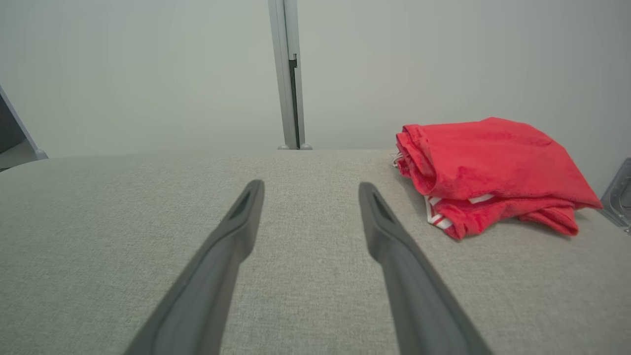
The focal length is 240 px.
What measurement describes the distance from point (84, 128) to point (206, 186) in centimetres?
81.2

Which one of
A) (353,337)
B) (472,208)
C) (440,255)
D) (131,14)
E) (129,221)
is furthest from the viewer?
(131,14)

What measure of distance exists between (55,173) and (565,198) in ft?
2.583

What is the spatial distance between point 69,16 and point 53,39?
0.100m

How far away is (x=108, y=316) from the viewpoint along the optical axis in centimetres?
18.9

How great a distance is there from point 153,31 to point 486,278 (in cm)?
86.6

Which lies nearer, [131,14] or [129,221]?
[129,221]

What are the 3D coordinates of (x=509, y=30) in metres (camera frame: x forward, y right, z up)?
(0.577, 0.486, 0.356)

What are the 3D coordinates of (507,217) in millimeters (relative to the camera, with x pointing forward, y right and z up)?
(254, 207, -47)

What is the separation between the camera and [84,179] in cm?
39.7

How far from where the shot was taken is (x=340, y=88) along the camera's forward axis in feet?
2.244

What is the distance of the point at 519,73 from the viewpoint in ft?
2.043

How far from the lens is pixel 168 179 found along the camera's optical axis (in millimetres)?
376

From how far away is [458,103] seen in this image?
0.676 m

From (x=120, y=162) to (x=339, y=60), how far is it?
21.96 inches

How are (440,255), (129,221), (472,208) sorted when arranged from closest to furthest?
(440,255)
(472,208)
(129,221)

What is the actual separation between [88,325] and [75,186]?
0.298m

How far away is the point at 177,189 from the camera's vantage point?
347mm

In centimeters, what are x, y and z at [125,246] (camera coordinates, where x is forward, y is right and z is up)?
(25.0, -20.0, -7.7)

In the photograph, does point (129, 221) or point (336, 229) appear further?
point (129, 221)

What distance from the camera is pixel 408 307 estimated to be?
0.207ft

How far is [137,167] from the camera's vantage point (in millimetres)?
428

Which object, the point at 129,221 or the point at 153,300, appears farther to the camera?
the point at 129,221
